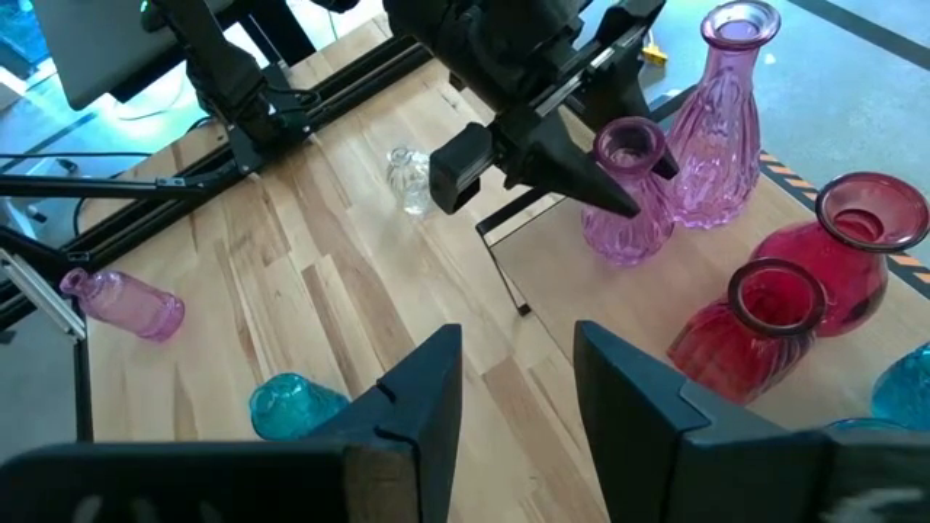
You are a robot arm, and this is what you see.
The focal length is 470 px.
If the red vase located at [874, 212] and the tall pink vase located at [715, 146] traded places, would the red vase located at [874, 212] then be on the left or right of the tall pink vase located at [715, 146] in the photo?
(A) right
(B) left
B
If the photo is flipped horizontally, on which side of the red vase located at [874, 212] would the tall pink vase located at [715, 146] appear: right or left?
(A) left
(B) right
B
